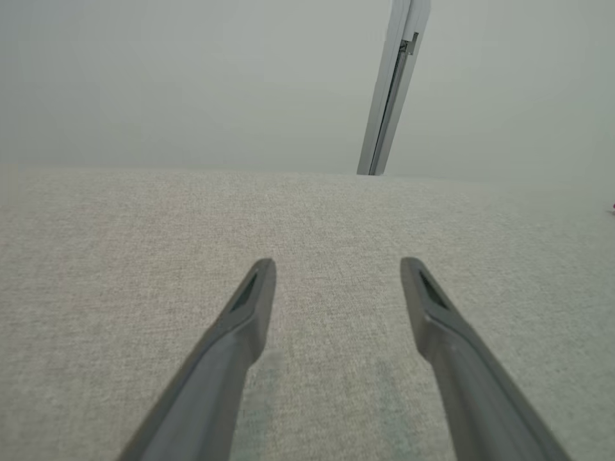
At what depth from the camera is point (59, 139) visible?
0.494 metres

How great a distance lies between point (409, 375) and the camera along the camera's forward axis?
132 millimetres

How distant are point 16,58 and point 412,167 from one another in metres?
0.644

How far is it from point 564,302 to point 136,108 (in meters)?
0.561

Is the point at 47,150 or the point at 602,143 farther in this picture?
the point at 602,143

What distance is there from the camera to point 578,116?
61.9cm

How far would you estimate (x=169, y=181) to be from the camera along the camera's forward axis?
0.267m

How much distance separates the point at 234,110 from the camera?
0.517 m

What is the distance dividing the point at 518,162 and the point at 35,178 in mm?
813

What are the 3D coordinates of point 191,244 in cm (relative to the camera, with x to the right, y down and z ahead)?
(-6.7, 0.8, 19.5)

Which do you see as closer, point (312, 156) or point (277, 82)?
point (277, 82)

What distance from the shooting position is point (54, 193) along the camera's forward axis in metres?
0.238

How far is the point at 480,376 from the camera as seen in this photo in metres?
0.060

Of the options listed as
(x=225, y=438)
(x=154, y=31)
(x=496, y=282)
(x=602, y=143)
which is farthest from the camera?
(x=602, y=143)

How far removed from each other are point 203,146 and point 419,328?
0.530 meters

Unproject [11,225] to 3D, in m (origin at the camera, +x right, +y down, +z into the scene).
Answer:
(-0.174, -0.003, 0.200)

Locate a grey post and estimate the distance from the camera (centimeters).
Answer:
[391,84], 53.7 centimeters

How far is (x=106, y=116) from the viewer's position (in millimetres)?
488
